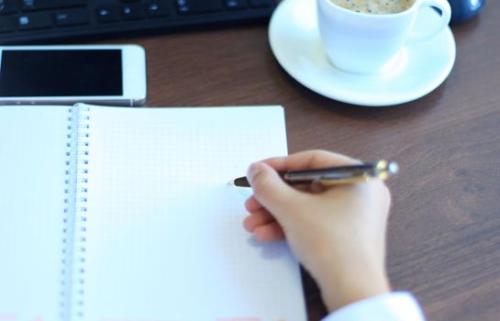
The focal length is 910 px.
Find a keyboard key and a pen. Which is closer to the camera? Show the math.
Keyboard key: pixel (72, 17), depth ~ 83.8 cm
Pen: pixel (334, 173), depth ~ 66.0 cm
Compare the depths: 66.0 < 83.8
Answer: pen
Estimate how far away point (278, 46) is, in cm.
84.9
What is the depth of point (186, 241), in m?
0.718
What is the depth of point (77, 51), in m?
0.824
